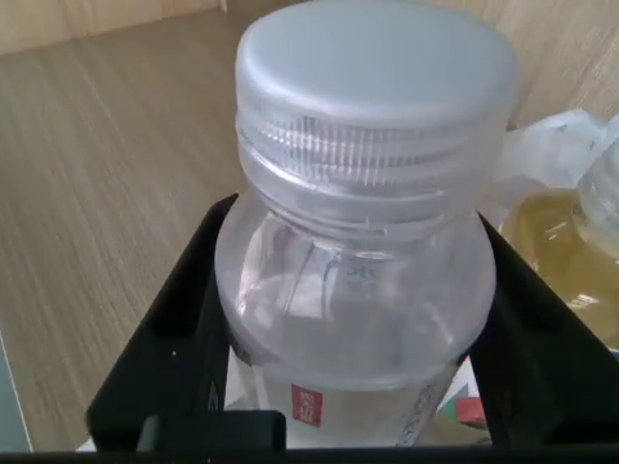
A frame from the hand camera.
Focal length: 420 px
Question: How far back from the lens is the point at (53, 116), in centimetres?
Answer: Close to 40.0 cm.

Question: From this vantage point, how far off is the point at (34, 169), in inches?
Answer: I'd estimate 13.9 in.

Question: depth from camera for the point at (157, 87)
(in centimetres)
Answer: 44.2 cm or so.

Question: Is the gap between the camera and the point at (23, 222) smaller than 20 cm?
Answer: no

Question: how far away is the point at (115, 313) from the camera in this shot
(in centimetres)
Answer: Somewhere near 27.2 cm.

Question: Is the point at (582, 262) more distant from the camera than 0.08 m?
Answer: yes

